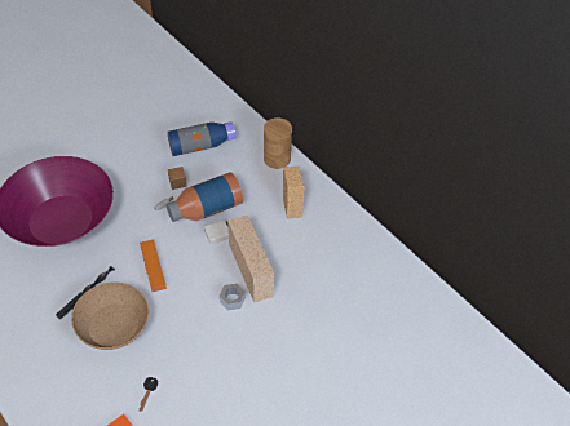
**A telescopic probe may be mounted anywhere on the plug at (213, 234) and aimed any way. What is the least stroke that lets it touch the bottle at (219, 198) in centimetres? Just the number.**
1.2

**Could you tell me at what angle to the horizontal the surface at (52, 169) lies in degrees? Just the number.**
53

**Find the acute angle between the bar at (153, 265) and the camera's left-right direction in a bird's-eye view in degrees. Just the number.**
72

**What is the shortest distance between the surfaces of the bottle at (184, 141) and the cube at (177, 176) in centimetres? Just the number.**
3.5

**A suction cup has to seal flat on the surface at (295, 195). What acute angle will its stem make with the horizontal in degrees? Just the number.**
0

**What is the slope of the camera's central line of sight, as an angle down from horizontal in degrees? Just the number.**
51

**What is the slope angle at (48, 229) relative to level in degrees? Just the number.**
0

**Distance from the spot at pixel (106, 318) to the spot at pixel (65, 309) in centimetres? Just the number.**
6.0

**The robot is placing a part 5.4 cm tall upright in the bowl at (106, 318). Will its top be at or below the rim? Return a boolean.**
False

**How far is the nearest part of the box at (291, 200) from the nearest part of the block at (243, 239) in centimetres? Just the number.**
7.1

